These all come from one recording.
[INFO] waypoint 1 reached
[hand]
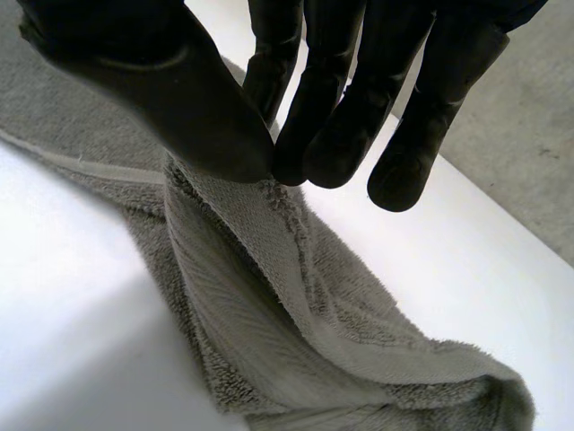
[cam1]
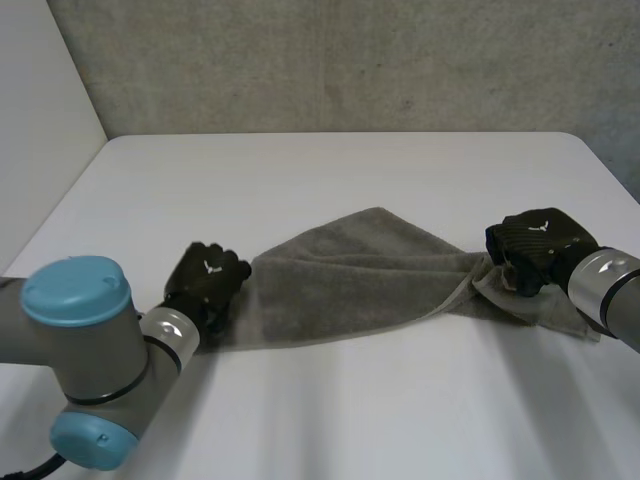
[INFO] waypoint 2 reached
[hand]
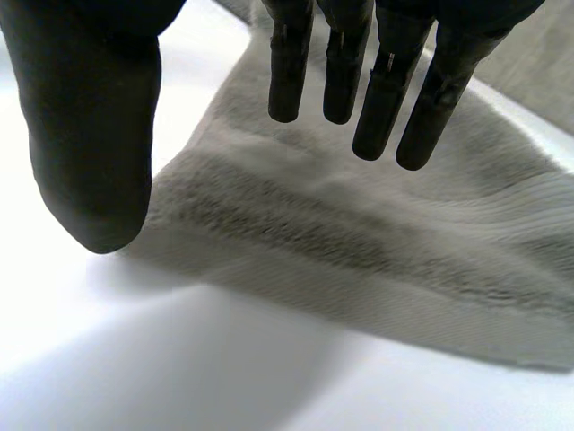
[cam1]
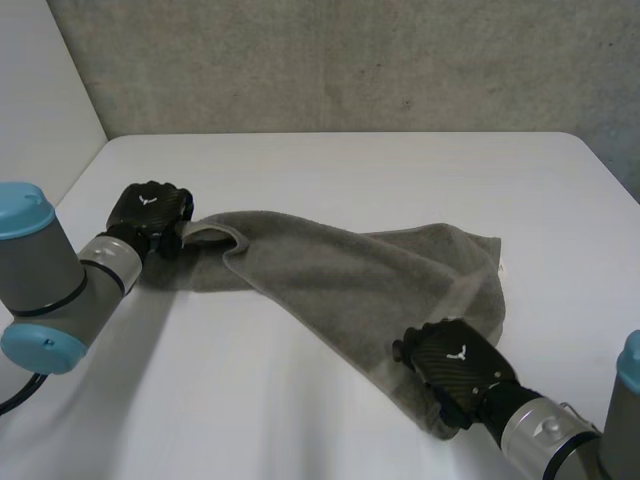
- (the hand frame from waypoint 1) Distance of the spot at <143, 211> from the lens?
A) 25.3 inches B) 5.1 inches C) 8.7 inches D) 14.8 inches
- C) 8.7 inches
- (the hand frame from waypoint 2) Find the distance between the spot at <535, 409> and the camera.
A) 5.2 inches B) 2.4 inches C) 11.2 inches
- A) 5.2 inches
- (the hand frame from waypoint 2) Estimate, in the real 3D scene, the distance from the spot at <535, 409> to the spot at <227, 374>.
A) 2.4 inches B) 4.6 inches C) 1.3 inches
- B) 4.6 inches
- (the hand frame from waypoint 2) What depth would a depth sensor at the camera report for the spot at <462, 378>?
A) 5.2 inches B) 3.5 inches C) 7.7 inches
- A) 5.2 inches
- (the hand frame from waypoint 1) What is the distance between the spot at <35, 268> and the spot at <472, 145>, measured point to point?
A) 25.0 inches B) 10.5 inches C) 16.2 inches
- A) 25.0 inches
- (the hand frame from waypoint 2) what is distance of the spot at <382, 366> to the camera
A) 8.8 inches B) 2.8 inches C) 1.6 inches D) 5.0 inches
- D) 5.0 inches
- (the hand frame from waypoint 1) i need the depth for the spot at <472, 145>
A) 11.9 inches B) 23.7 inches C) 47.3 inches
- B) 23.7 inches
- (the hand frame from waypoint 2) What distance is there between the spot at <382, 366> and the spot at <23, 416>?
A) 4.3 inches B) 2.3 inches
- A) 4.3 inches
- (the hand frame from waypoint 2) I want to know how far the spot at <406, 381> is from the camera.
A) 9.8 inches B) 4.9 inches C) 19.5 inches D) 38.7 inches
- B) 4.9 inches
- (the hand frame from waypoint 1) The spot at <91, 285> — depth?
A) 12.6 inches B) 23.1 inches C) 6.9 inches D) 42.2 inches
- C) 6.9 inches
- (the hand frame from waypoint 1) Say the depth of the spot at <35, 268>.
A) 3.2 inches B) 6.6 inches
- B) 6.6 inches
